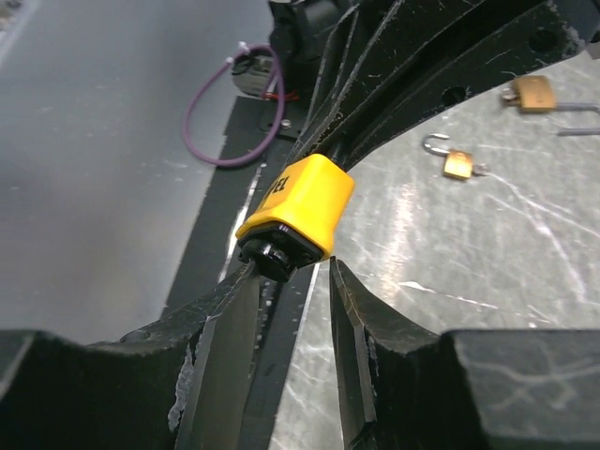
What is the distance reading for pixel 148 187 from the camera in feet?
1.52

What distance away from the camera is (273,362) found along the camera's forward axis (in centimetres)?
40.5

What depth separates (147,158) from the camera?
18.84 inches

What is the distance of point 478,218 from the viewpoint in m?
0.46

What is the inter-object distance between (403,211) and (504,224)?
0.13m

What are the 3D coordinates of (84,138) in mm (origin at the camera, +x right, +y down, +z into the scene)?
(-297, -113, 489)

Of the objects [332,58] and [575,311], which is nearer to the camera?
[332,58]

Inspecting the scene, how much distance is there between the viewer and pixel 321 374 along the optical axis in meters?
0.40

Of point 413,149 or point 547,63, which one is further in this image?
point 413,149

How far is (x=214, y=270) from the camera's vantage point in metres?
0.43

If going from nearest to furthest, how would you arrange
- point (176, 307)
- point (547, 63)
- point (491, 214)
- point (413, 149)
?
point (547, 63)
point (176, 307)
point (491, 214)
point (413, 149)

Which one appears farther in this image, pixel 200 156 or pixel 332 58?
pixel 200 156

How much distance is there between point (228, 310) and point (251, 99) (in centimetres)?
46.1

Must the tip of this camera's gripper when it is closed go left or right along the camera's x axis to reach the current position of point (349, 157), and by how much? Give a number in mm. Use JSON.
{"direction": "right", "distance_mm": 24}

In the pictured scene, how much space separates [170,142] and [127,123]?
69 mm

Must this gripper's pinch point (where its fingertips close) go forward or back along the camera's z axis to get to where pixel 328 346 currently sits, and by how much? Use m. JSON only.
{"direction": "forward", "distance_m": 0.258}

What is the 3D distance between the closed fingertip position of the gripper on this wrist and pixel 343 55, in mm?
94

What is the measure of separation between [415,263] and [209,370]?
39.4cm

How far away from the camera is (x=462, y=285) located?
16.99 inches

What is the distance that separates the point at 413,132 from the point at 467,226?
145mm

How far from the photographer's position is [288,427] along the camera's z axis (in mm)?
380

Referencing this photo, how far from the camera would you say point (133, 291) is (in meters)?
0.42

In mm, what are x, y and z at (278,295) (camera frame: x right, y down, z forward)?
(-32, 85, 429)

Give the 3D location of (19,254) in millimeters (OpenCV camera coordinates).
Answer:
(-343, 38, 435)

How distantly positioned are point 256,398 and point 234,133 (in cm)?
32.5

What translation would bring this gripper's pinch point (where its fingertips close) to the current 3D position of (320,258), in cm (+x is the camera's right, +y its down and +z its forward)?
(1.0, -0.6, -1.5)

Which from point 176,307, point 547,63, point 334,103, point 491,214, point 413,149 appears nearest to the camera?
point 547,63
